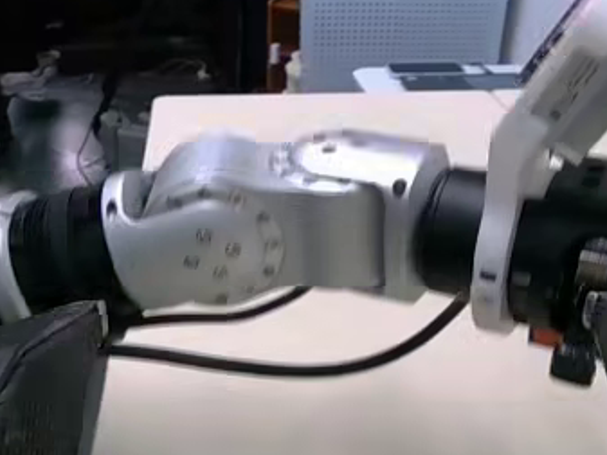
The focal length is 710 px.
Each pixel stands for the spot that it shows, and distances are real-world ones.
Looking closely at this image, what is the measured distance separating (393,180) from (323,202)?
2.5 cm

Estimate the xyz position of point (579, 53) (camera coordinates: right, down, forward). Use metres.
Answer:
(0.070, -0.045, 0.186)

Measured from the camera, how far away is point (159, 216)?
256 mm

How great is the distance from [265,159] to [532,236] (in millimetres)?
98

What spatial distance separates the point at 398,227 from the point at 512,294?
4.3cm

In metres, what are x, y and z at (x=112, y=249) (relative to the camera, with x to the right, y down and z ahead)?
(-0.072, 0.008, 0.264)

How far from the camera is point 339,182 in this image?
0.24 metres

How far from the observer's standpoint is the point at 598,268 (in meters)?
0.21

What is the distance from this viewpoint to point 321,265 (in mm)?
256

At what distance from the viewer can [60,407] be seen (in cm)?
8.3

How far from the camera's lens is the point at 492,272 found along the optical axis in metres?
0.22

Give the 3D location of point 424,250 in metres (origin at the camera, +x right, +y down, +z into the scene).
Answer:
(0.041, 0.008, 0.246)

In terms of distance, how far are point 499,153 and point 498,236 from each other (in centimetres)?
2.7

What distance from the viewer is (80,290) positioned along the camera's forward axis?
273 mm

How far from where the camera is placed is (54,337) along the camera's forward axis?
84mm

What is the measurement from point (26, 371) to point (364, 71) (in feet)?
3.89

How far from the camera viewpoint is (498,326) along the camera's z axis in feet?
0.77

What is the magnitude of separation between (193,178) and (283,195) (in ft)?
0.11
